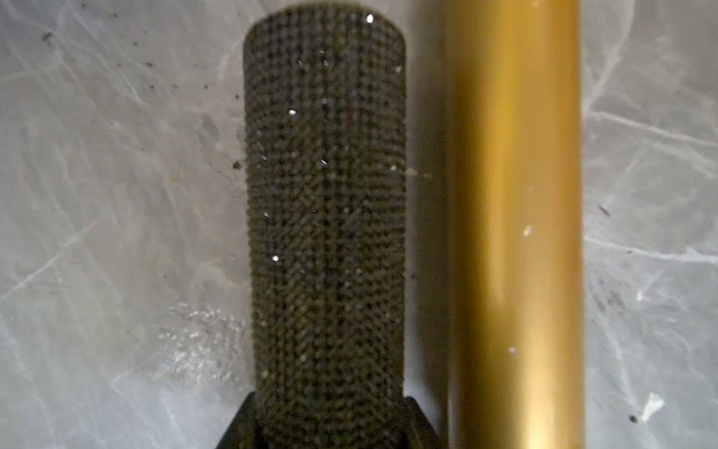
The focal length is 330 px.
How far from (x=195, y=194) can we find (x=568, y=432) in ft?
0.387

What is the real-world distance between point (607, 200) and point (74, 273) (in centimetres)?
17.7

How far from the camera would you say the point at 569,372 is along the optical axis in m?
0.088

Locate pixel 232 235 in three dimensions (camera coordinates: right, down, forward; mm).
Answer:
(-40, 3, 101)

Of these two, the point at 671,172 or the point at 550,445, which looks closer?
the point at 550,445

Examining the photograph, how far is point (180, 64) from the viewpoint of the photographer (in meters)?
0.093

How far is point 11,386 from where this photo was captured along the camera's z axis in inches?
3.67

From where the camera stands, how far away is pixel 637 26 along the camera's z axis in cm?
11.8

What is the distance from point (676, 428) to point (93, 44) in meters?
0.237

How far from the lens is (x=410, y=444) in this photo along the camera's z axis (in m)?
0.080

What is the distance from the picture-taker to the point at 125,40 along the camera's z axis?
8.9 cm

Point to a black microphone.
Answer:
[325, 195]

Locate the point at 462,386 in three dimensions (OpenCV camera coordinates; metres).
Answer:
(0.028, 0.042, 0.093)

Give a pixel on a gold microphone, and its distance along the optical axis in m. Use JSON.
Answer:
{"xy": [516, 195], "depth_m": 0.085}

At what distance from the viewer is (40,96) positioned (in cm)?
8.7

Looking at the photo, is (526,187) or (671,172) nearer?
(526,187)

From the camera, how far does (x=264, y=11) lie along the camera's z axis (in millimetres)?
96

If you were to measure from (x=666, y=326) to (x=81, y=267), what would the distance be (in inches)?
7.99

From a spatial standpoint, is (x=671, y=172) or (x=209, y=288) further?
(x=671, y=172)
